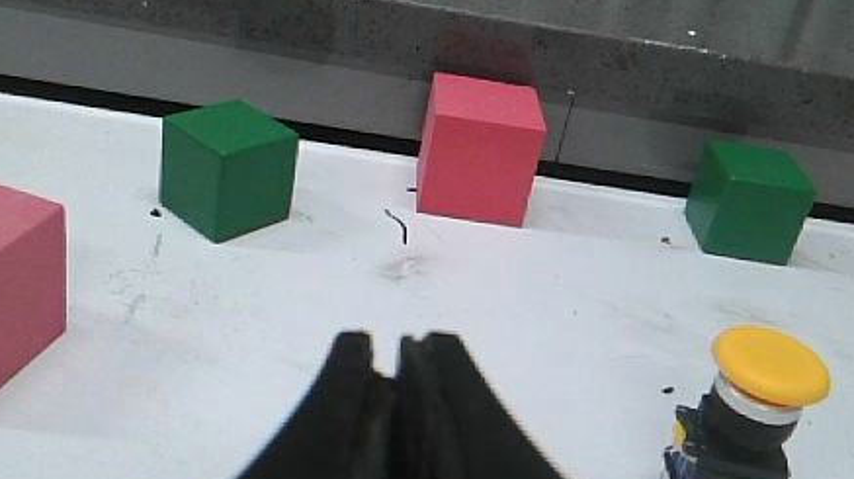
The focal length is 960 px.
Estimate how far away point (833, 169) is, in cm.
58.6
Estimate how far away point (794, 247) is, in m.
0.56
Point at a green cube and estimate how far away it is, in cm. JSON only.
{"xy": [231, 159], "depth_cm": 44.6}
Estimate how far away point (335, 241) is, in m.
0.48
